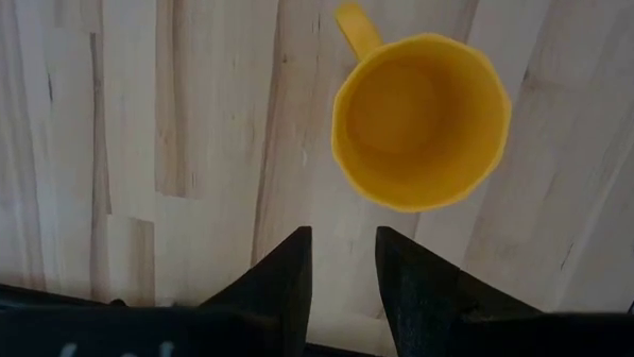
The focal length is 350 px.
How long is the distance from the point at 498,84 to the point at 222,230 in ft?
0.80

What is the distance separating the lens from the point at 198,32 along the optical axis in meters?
0.26

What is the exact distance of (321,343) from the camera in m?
0.34

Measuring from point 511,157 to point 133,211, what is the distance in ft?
1.07

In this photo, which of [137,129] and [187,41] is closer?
[187,41]

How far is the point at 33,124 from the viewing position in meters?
0.30

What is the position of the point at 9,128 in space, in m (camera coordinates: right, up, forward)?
(-0.269, 0.044, 0.299)

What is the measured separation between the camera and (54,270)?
33.8 cm

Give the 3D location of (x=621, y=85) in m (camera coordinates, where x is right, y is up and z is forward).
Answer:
(0.220, 0.067, 0.247)

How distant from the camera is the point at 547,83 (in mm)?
251

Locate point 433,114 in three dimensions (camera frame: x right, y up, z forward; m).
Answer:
(0.087, 0.048, 0.258)

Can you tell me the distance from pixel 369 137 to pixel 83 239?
285mm

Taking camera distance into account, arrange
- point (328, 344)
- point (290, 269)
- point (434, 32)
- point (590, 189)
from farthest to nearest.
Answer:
1. point (328, 344)
2. point (590, 189)
3. point (434, 32)
4. point (290, 269)

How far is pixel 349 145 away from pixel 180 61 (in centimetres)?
15.9

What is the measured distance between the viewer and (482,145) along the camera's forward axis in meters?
0.19

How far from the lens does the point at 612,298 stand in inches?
11.57

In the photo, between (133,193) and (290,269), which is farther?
(133,193)

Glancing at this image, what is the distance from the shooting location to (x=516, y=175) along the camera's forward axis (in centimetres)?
27.2

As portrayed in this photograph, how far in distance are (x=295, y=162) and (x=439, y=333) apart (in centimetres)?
22.8

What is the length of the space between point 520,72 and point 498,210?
0.355 feet

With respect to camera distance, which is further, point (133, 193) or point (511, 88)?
point (133, 193)

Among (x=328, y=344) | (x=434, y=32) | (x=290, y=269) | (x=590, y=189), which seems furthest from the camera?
(x=328, y=344)

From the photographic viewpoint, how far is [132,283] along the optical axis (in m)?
0.34
